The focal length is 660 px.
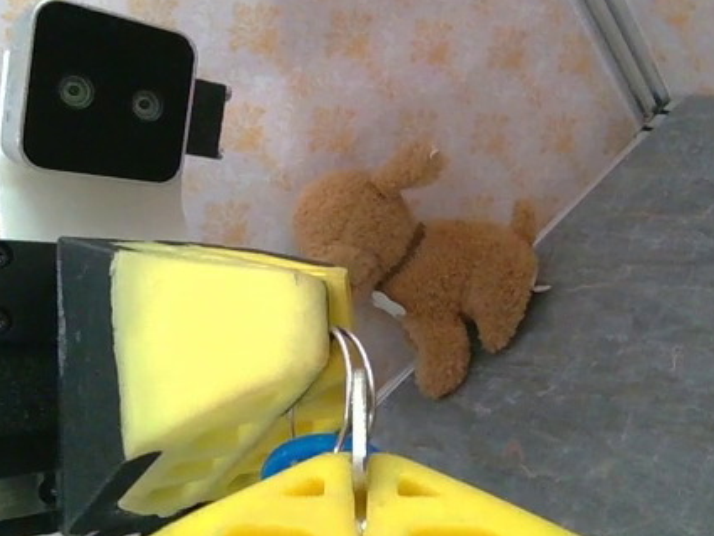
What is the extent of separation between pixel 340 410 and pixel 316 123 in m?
0.565

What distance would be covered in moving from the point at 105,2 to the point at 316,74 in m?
0.201

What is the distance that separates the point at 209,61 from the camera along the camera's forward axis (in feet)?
1.982

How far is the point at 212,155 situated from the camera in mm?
191

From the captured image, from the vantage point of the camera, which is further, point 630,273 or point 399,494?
point 630,273

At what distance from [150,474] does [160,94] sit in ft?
0.340

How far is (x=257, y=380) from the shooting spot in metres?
0.102

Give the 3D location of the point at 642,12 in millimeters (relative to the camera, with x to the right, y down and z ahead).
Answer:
(316, -282, 707)

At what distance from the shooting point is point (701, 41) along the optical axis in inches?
26.36

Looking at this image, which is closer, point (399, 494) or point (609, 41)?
point (399, 494)

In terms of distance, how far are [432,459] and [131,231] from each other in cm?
44.2

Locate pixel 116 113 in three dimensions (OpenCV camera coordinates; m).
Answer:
(-0.062, -0.040, 0.168)

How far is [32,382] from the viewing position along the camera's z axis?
0.149m

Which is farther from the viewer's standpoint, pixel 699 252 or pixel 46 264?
pixel 699 252

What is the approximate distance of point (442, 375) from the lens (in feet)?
1.973

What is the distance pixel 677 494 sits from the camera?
411mm

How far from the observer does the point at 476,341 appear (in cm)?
63.6
